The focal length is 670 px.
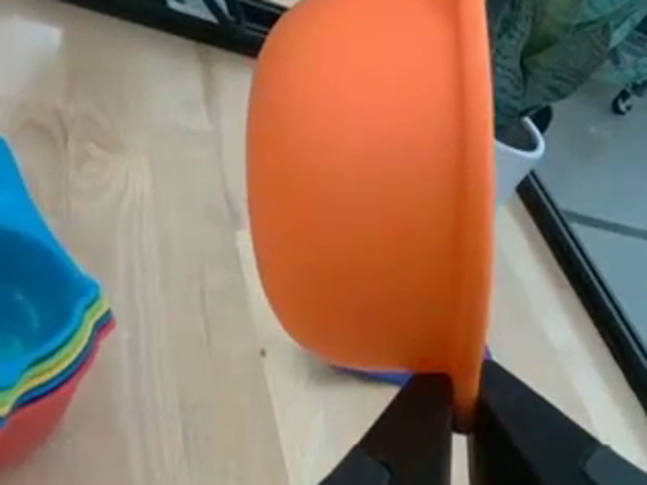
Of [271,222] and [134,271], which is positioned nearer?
[271,222]

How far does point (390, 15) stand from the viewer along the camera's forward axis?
9.7cm

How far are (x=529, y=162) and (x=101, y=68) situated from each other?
12.52 inches

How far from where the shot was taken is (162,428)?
11.75 inches

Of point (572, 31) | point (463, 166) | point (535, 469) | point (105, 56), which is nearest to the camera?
point (535, 469)

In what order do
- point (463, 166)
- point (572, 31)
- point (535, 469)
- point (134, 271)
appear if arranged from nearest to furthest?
1. point (535, 469)
2. point (463, 166)
3. point (134, 271)
4. point (572, 31)

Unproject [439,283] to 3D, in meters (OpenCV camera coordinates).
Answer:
(0.017, 0.006, 0.093)

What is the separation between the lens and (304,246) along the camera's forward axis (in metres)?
0.098

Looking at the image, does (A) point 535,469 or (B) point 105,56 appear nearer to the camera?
(A) point 535,469

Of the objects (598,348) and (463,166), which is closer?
(463,166)

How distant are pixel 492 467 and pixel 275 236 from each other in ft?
0.150

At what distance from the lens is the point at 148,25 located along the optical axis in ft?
1.738

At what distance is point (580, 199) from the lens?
2643 mm

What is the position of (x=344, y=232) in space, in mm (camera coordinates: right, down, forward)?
(3, -1, 95)

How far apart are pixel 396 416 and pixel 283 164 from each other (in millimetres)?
40

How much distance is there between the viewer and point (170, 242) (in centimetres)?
38.1

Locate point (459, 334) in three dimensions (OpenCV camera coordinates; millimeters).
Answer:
(20, 13, 93)

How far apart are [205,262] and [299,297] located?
286 mm

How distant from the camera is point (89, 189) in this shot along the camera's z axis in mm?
383

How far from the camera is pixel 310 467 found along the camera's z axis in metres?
0.316

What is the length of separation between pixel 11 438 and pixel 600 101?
393.4 centimetres

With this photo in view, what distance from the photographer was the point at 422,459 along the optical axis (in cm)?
6.9
